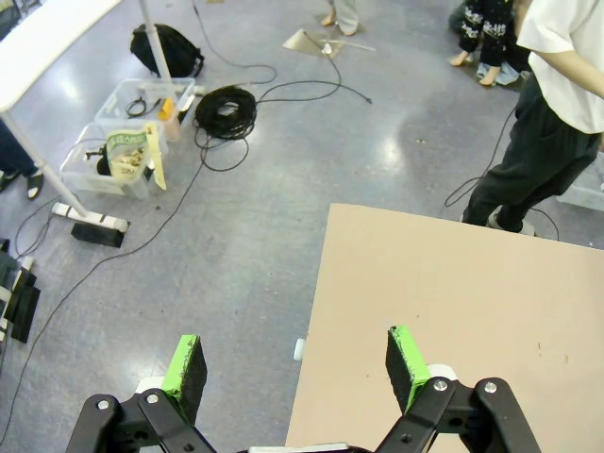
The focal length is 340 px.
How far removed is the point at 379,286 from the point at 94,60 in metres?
3.196

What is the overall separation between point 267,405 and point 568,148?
1346 millimetres

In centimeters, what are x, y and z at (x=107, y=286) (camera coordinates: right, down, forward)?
(-91.5, 25.6, 148.5)

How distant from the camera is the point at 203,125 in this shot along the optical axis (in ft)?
6.177

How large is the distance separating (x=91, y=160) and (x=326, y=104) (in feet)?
4.914

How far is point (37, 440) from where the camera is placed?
113.0 cm

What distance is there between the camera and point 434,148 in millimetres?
1742

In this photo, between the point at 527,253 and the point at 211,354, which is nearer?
the point at 527,253

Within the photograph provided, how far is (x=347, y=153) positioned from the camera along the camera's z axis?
1744 mm

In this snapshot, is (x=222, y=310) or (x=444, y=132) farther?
(x=444, y=132)

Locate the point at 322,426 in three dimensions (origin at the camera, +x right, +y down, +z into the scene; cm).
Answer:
(3.2, 22.4, 35.5)

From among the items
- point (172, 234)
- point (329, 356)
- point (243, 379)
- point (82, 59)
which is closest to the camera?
point (329, 356)

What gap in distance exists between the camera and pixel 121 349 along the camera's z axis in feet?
4.409

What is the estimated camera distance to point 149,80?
1920 mm

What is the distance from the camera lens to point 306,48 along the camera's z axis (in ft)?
7.397

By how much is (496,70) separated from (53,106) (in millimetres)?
3356

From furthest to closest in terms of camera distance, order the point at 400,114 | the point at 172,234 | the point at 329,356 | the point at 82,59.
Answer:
the point at 82,59 → the point at 400,114 → the point at 172,234 → the point at 329,356

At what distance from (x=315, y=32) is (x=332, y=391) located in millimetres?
2666

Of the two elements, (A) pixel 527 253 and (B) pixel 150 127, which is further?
(B) pixel 150 127

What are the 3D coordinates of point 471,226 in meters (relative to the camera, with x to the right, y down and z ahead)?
(0.262, -0.012, 0.462)

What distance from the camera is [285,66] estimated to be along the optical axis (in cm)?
214.6

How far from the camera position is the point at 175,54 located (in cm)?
192.2

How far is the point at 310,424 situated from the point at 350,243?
0.240m
